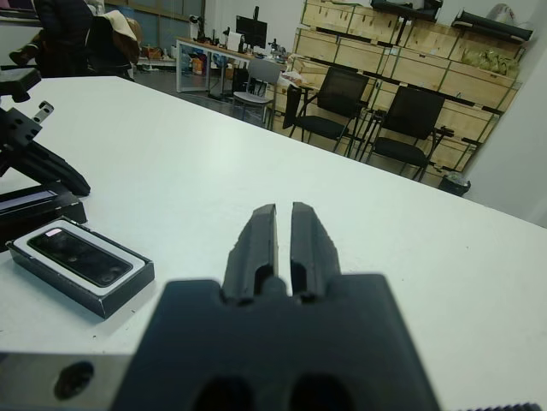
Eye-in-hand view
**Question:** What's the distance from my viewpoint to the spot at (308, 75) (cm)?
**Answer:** 275.4 cm.

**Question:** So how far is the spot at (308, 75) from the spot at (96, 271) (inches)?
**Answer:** 120.1 in.

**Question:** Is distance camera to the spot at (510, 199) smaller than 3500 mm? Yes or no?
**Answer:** Yes.

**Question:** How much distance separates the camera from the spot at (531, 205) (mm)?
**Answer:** 1737 mm.

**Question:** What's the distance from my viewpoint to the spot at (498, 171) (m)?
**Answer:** 2.071 m.

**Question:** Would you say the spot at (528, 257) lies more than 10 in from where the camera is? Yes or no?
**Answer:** Yes.

